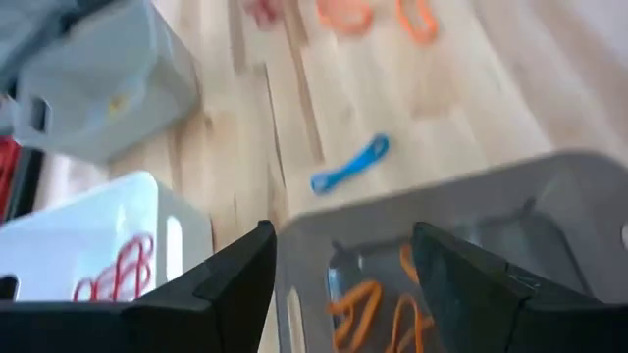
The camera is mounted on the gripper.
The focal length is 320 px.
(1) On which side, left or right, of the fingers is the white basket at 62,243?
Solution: left
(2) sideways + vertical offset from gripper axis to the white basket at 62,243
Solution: left by 0.278 metres / down by 0.121 metres
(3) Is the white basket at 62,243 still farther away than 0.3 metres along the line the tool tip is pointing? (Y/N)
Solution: N
